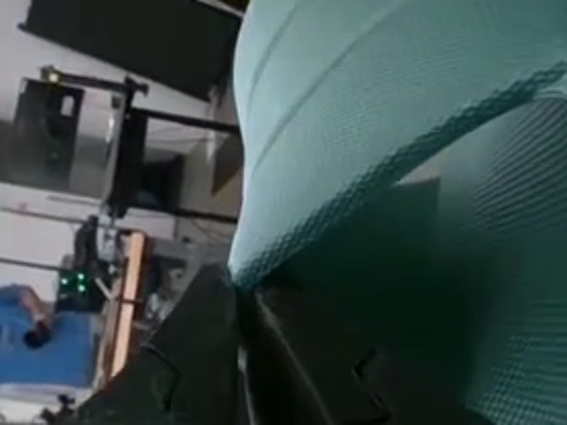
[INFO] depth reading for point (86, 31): 4.51 m
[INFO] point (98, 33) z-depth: 4.50 m
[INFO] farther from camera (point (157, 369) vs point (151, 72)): point (151, 72)
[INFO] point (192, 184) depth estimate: 5.07 m
